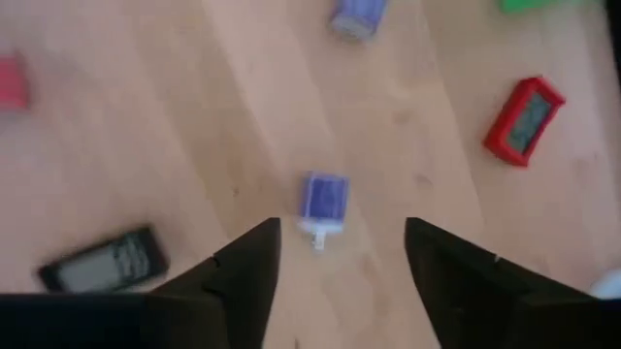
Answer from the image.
Along the approach direction, how far is the purple clip at column 323, row 202 past the fingertips (inches)? Leave out the unit. -> 4.1
For alignment with the red block at column 525, row 122, what lateral step should the arm take (inches)? -> 6.3 to the right
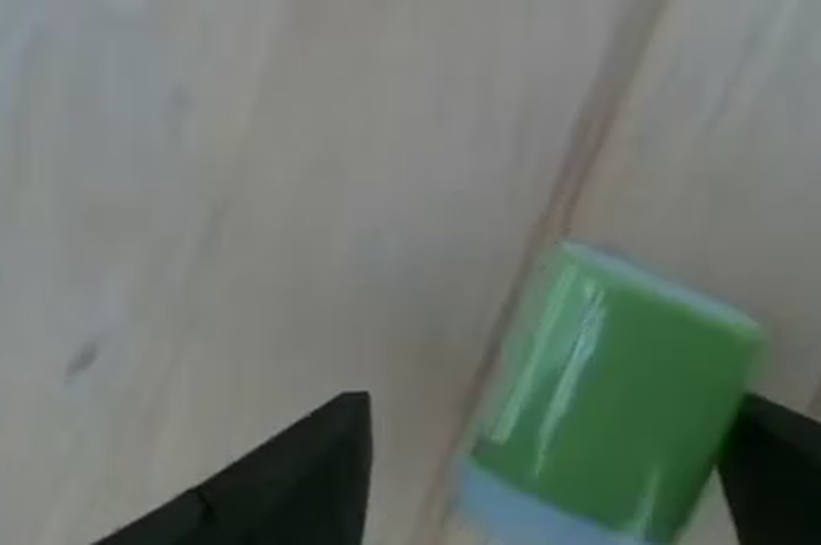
For alignment with the green charger plug at column 613, row 430, what lateral step should the arm take (inches)? -> 0.3 to the right
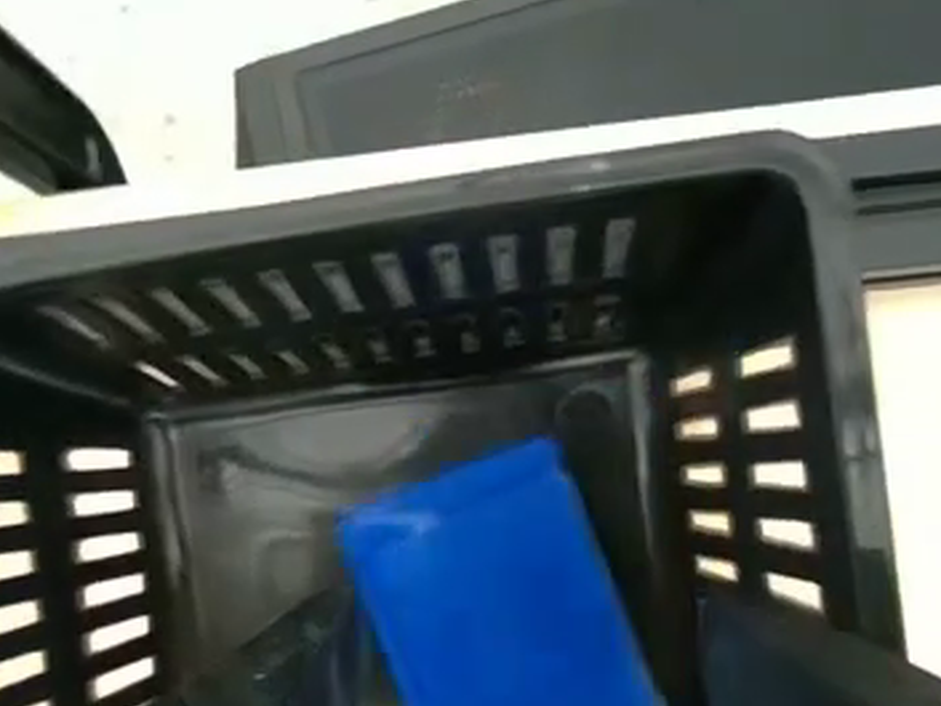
For alignment with the black slotted bin at column 17, row 507, what lateral step should the arm take (inches)? -> 2.7 to the left
